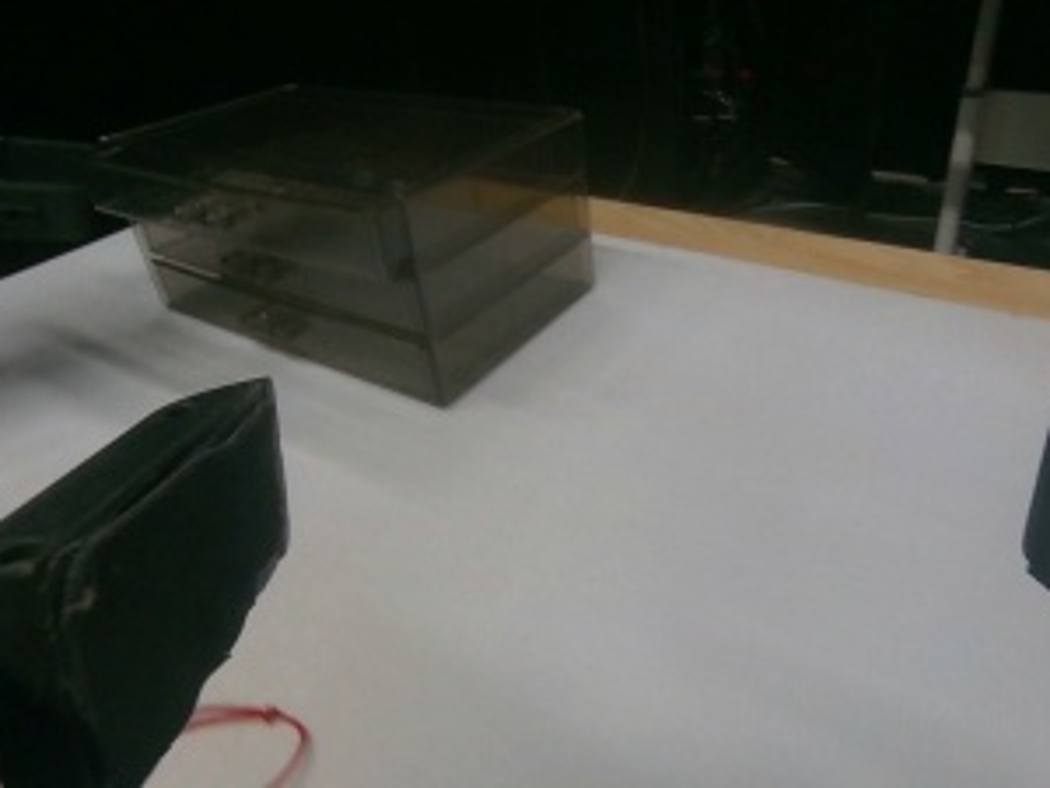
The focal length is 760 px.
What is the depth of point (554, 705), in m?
0.225
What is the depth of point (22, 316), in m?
0.475
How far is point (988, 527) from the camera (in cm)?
26.6
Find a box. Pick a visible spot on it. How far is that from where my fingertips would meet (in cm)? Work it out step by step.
Where the fingertips would meet: pixel (636, 411), depth ~ 11.2 cm
Box: pixel (362, 218), depth ~ 31.1 cm
Forward = object depth - fingertip depth = 31.1 - 11.2 = 19.9 cm
Right of the fingertips ~ -9.6 cm
Down from the fingertips ~ -6.7 cm
Distance = sqrt(forward**2 + right**2 + down**2) = sqrt(19.9**2 + (-9.6)**2 + (-6.7)**2) = 23.1 cm
